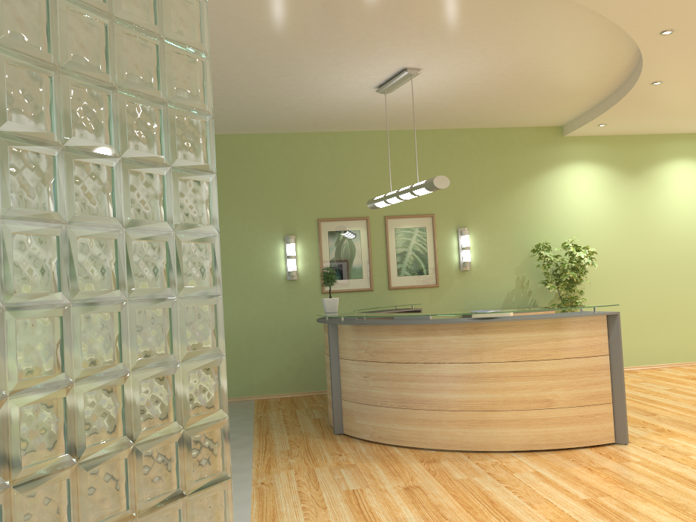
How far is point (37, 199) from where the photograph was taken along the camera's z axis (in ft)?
5.26

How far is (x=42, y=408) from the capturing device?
5.17 ft

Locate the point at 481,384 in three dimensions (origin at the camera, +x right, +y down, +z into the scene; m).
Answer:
(1.08, 1.00, 5.36)

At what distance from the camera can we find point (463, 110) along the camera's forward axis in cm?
822

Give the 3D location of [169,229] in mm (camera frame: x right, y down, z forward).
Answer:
(-541, -94, 2008)

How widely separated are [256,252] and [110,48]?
22.7ft

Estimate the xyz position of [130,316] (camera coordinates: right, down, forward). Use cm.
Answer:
(-61, 16, 185)

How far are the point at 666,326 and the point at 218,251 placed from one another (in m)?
8.88

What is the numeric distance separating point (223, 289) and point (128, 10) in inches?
271

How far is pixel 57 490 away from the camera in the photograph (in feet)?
5.23

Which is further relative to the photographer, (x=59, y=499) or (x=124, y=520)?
(x=124, y=520)

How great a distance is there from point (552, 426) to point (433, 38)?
3.39m

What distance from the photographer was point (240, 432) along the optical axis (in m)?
6.66

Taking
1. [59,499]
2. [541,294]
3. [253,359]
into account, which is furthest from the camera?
[541,294]

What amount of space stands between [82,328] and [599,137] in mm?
9056

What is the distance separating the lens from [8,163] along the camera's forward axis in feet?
5.01

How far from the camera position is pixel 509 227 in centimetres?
922

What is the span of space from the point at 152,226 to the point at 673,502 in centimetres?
359

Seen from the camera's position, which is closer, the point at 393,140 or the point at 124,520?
the point at 124,520

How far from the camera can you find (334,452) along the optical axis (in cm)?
563

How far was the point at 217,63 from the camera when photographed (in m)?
6.07

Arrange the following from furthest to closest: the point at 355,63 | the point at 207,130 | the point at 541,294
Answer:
the point at 541,294
the point at 355,63
the point at 207,130

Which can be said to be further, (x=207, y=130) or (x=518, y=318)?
(x=518, y=318)
